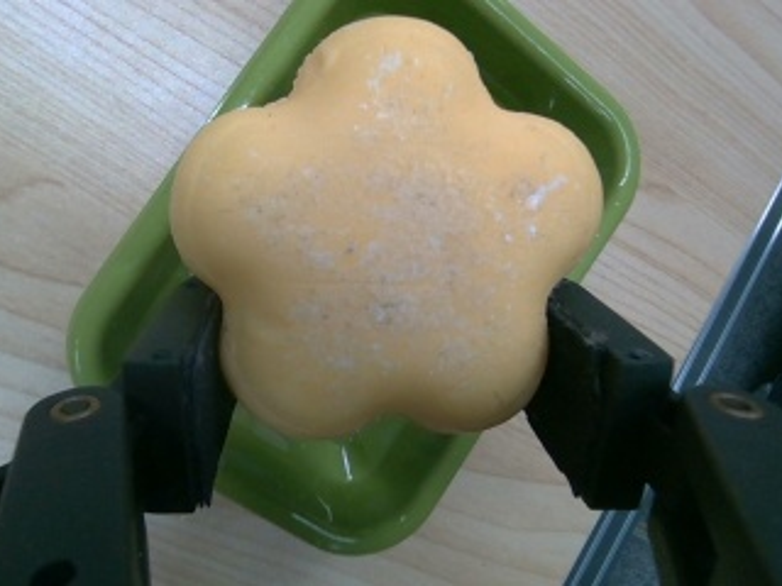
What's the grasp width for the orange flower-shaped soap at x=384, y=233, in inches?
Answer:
About 2.5 inches
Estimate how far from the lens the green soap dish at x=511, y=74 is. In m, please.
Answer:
About 0.134 meters
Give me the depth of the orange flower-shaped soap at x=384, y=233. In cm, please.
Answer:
About 7.3 centimeters
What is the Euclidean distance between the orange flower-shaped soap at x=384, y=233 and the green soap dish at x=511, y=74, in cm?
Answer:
About 8.5 centimeters
